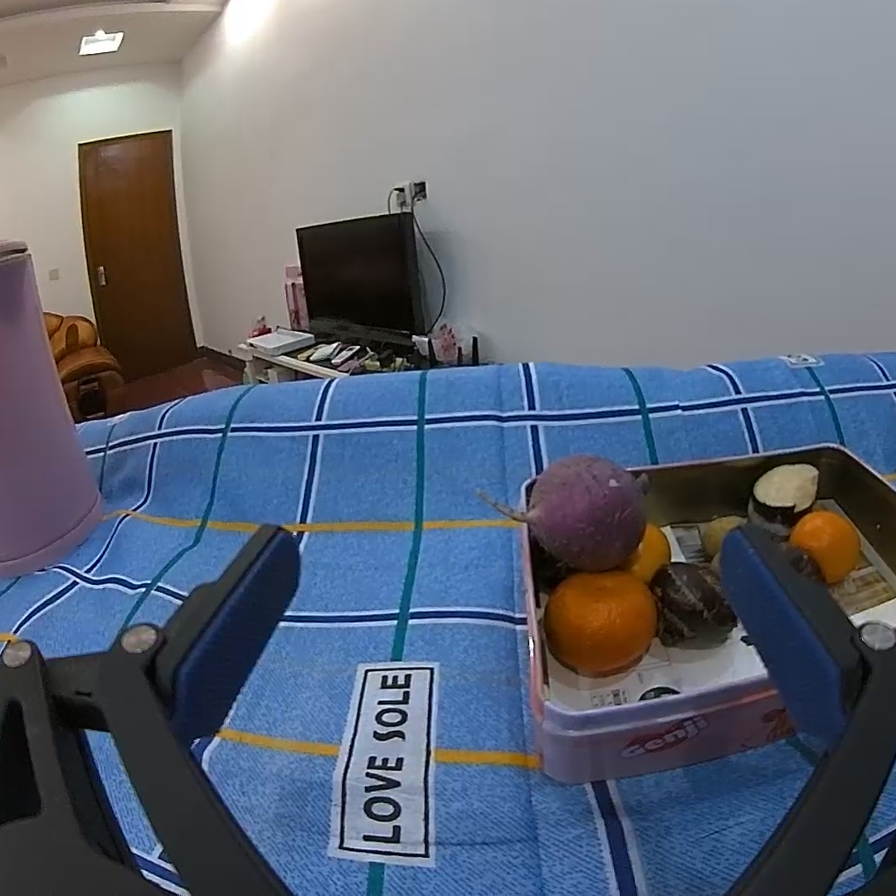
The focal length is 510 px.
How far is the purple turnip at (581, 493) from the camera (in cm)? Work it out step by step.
Real size: about 4.5 cm
Opposite edges: (539, 544), (609, 461)
Apparent size = sqrt((609 - 539)^2 + (544 - 461)^2) = 109 px
Depth = focal length * real size / apparent size = 510 * 4.5 / 109 = 21.1 cm
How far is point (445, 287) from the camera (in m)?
1.824
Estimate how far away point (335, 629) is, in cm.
21.9
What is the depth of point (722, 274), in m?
1.197
